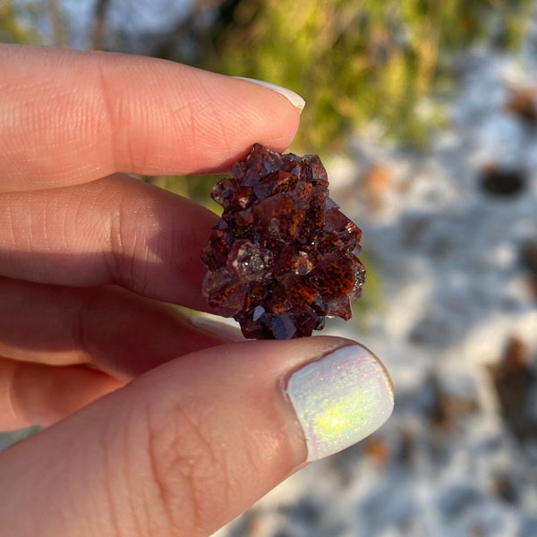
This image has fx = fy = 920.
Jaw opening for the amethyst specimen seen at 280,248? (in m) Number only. 0.022
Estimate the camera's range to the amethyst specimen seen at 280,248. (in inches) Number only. 5.1
